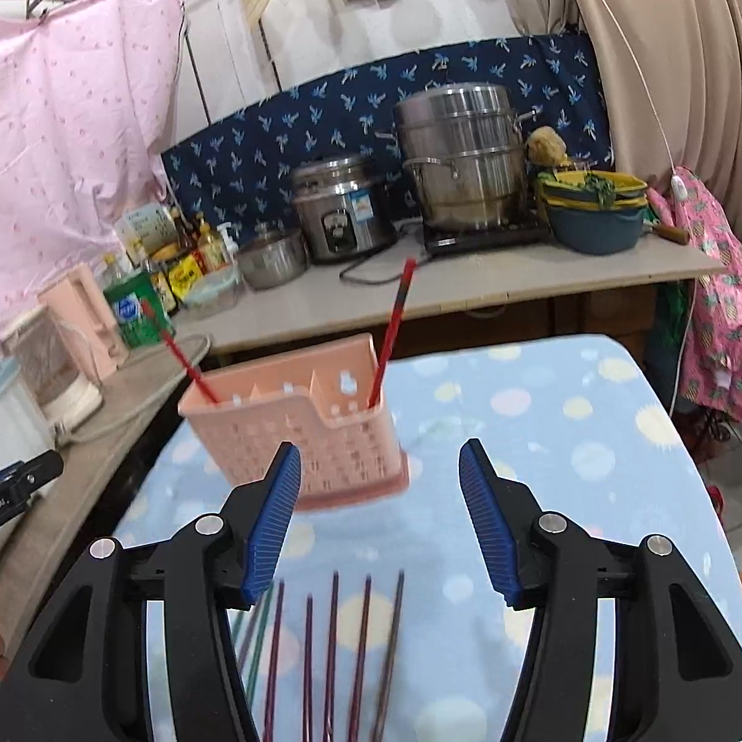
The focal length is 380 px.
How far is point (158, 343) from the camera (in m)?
0.739
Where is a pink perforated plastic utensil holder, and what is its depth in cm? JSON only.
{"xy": [307, 397], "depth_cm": 29.3}
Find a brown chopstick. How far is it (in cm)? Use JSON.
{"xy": [399, 590], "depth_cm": 26.7}
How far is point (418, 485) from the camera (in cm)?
36.0
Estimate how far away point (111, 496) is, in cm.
44.2
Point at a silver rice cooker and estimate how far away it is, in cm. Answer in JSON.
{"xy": [338, 195], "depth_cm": 83.2}
